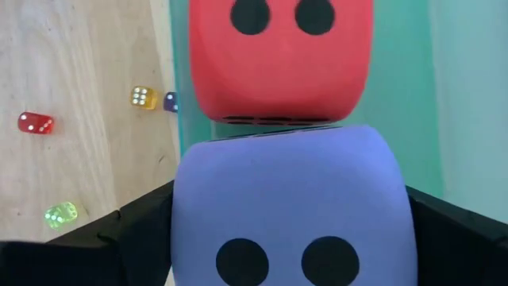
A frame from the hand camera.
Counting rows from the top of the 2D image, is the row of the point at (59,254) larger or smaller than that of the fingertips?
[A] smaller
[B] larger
[B]
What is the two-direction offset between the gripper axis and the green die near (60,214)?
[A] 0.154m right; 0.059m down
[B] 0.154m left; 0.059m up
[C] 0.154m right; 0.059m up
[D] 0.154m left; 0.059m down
[D]
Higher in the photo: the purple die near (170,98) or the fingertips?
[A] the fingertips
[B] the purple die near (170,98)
[B]
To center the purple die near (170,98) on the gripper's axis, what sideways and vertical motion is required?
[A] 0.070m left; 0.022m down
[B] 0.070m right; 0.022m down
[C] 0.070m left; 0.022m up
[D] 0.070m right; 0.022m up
[C]
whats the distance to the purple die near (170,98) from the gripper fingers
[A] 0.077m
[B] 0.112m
[B]
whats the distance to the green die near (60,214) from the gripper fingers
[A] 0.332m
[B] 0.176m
[B]
